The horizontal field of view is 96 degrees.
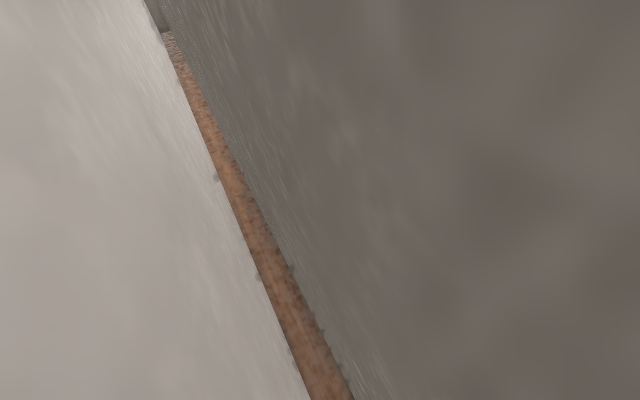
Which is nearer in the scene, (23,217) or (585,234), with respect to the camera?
(585,234)

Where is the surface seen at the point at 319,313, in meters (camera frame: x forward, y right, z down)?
(1.039, -0.002, 0.405)

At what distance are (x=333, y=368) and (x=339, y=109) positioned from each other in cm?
142.4

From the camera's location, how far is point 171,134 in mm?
753

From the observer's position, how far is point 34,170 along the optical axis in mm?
161

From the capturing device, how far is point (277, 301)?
5.139ft

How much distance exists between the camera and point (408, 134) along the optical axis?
0.413ft

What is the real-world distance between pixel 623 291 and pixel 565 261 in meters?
0.013

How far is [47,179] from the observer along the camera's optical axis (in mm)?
169

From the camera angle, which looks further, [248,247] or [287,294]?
[248,247]

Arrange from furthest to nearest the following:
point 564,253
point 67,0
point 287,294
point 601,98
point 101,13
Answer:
1. point 287,294
2. point 101,13
3. point 67,0
4. point 564,253
5. point 601,98

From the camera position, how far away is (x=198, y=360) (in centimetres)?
26.4

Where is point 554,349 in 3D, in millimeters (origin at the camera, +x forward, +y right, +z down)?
(101, 82, 52)

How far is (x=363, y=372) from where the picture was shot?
23.93 inches

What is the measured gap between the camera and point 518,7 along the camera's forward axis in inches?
2.66

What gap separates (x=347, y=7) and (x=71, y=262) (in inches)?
7.47

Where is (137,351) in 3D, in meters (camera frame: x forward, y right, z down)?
(0.179, -0.112, 0.093)

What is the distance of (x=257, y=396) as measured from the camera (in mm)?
410

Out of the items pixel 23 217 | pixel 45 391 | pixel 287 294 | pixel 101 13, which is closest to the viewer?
pixel 45 391

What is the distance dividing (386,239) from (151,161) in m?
0.378

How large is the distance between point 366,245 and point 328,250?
16.3 cm

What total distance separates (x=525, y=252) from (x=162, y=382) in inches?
8.67

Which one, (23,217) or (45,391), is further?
(23,217)
